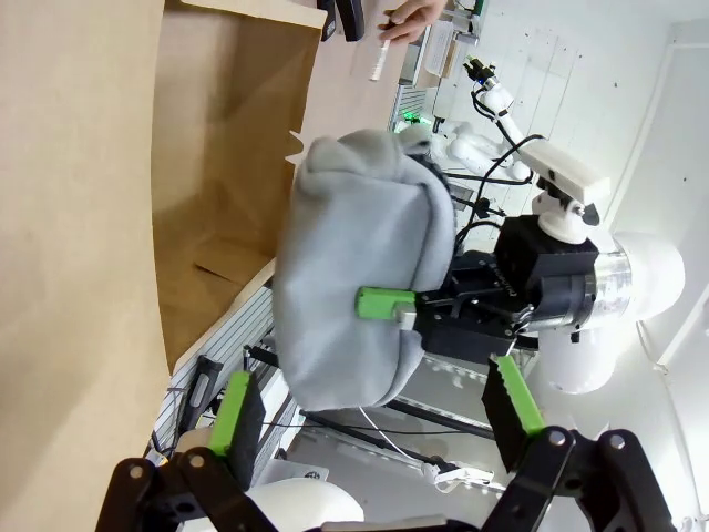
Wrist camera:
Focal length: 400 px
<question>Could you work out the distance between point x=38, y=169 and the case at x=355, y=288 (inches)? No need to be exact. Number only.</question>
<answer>8</answer>
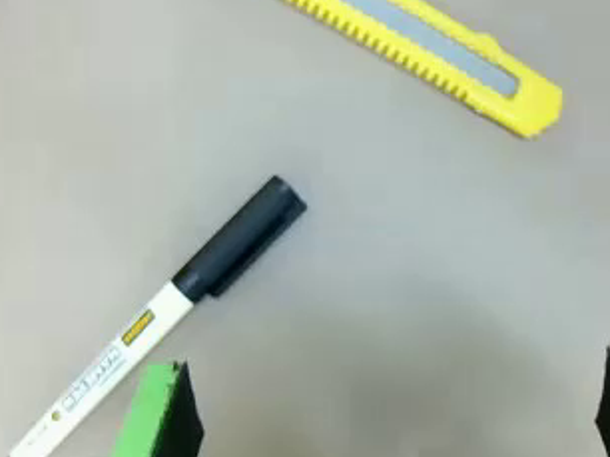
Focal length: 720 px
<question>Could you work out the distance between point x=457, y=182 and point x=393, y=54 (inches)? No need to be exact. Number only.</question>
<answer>2</answer>
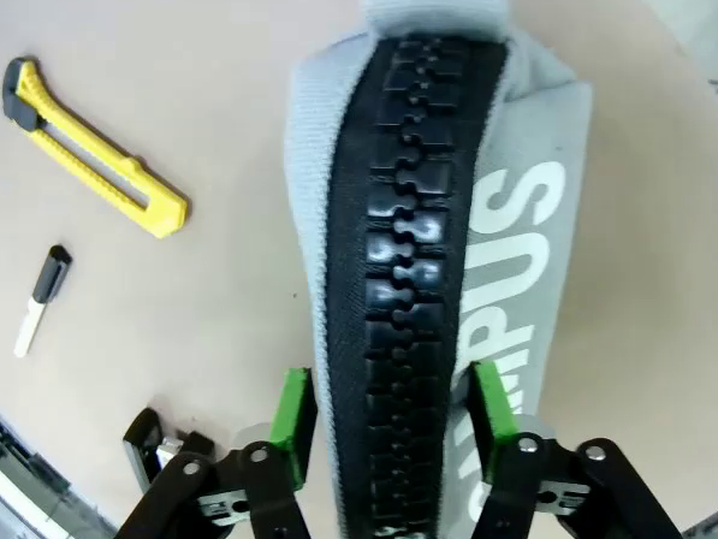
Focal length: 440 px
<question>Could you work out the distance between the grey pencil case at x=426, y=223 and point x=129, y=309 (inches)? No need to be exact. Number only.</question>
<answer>8</answer>
